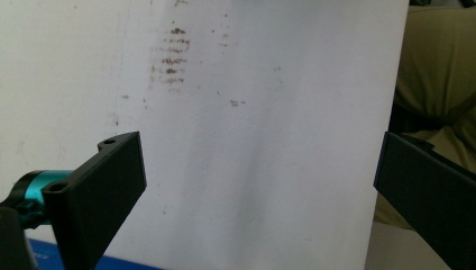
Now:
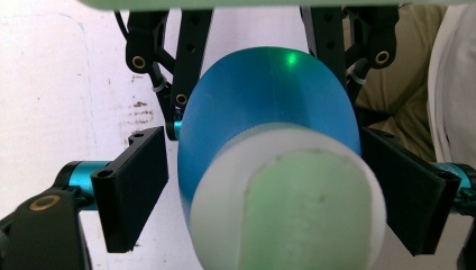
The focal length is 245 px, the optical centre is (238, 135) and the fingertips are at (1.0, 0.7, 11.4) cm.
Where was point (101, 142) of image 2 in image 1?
[127, 64]
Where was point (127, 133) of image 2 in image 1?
[157, 59]
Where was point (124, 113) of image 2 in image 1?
[158, 37]
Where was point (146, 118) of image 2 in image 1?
[181, 47]
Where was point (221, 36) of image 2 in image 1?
out of view
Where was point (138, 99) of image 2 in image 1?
[177, 25]
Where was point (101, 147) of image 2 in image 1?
[126, 71]
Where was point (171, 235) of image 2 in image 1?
[177, 184]
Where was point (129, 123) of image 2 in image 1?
[162, 49]
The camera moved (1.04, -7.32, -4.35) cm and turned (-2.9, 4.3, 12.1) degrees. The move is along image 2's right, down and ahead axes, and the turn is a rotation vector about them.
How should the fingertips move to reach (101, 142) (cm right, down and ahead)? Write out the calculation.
Match in image 1: (127, 64)
Lens distortion: small
Without the rotation = (127, 64) rotated by (2.9, -4.3, -12.1) degrees = (88, 76)
Disparity in y = 76 − 142 = -66 px
Pixels from centre = 76 − 135 = -59 px
Depth = (focal length × move down − pixels from centre × move ahead) ÷ disparity = (245 × (-7.32) − (-59) × (-4.35)) ÷ (-66) = (-1793.4 − 256.65) ÷ (-66) = -2050.05 ÷ (-66) = 31.1 cm
Right of the camera = (x − centre x) × depth ÷ focal length = (101 − 238) × 31.1 ÷ 245 = -17.4 cm
Down from the camera = (y − centre y) × depth ÷ focal length = (142 − 135) × 31.1 ÷ 245 = 0.9 cm
From the fingertips = (right, down, depth) − fingertips = (-17.4, 0.9, 31.1) − (1.0, 0.7, 11.4) = (-18.4, 0.2, 19.7) cm
Between the fingers? no
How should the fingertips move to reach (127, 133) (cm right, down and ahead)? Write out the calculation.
Match in image 1: (157, 59)
Lens distortion: small
Without the rotation = (157, 59) rotated by (2.9, -4.3, -12.1) degrees = (118, 64)
Disparity in y = 64 − 133 = -69 px
Pixels from centre = 64 − 135 = -71 px
Depth = (focal length × move down − pixels from centre × move ahead) ÷ disparity = (245 × (-7.32) − (-71) × (-4.35)) ÷ (-69) = (-1793.4 − 308.85) ÷ (-69) = -2102.25 ÷ (-69) = 30.5 cm
Right of the camera = (x − centre x) × depth ÷ focal length = (127 − 238) × 30.5 ÷ 245 = -13.8 cm
Down from the camera = (y − centre y) × depth ÷ focal length = (133 − 135) × 30.5 ÷ 245 = -0.2 cm
From the fingertips = (right, down, depth) − fingertips = (-13.8, -0.2, 30.5) − (1.0, 0.7, 11.4) = (-14.8, -0.9, 19.1) cm
Between the fingers? no
